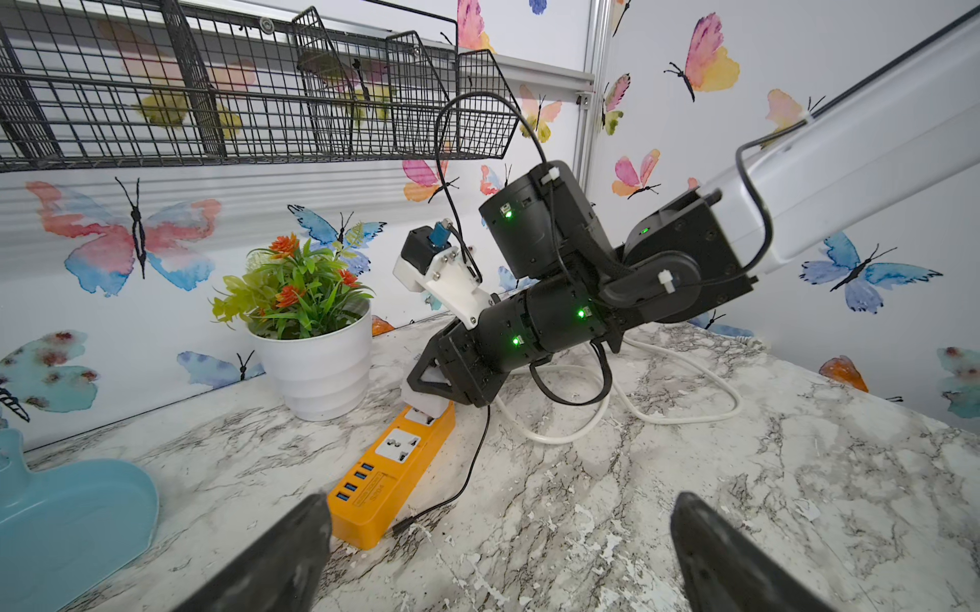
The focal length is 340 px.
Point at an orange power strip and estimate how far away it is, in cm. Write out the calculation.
Position in the image: (369, 495)
Edges: (367, 452), (416, 484)
Apparent size = sqrt((416 - 367)**2 + (484 - 452)**2) = 59 px
True size ~ 5.5 cm
Distance = focal length * true size / apparent size = 340 * 5.5 / 59 = 31.7 cm
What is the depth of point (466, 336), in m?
0.286
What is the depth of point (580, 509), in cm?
32.4
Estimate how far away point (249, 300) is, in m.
0.338
